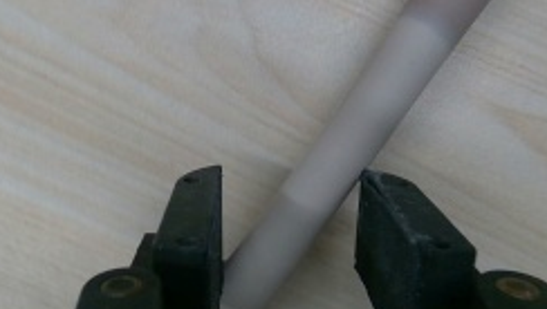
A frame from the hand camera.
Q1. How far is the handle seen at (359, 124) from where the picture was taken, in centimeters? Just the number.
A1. 9.6

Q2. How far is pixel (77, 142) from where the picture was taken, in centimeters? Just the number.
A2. 12.2

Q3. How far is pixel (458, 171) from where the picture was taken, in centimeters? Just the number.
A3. 12.6

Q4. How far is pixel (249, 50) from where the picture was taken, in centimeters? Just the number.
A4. 12.6

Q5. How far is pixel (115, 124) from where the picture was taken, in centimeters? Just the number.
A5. 12.3

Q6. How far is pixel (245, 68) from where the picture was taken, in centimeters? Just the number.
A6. 12.6

